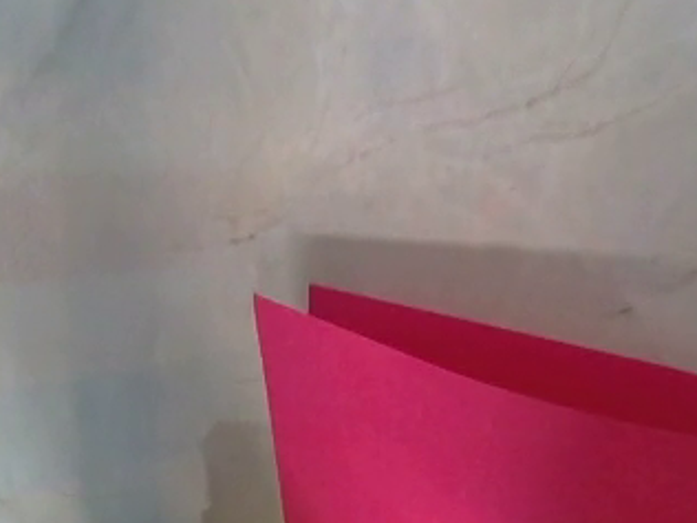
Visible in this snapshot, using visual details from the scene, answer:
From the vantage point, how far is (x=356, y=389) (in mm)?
142

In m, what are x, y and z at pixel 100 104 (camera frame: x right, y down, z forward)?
(-0.056, -0.035, 0.201)

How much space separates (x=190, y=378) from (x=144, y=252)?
3.0 cm

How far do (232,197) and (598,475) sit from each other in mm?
89

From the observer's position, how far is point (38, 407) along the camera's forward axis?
23.7 cm

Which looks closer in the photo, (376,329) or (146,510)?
(376,329)

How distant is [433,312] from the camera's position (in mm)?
132

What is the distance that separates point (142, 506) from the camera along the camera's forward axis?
0.200m

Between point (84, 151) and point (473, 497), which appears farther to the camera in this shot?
point (84, 151)

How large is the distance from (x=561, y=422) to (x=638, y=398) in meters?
0.010

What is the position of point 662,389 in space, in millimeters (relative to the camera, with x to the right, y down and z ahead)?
(39, 16, 106)

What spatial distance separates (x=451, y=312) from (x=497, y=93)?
3.2cm

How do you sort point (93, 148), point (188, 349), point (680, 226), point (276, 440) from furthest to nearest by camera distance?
1. point (93, 148)
2. point (188, 349)
3. point (276, 440)
4. point (680, 226)

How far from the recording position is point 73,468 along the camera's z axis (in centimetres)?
22.4

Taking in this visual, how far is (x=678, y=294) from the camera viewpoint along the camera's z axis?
0.345ft

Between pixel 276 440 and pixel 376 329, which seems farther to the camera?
pixel 276 440

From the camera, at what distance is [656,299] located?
0.352 feet

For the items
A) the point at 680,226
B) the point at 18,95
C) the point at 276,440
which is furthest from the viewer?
the point at 18,95

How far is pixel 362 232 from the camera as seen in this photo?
0.470 ft

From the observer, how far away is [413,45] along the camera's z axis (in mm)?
134

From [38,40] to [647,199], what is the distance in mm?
167

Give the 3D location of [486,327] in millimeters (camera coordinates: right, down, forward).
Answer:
(20, 10, 125)

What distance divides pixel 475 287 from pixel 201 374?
7.4cm
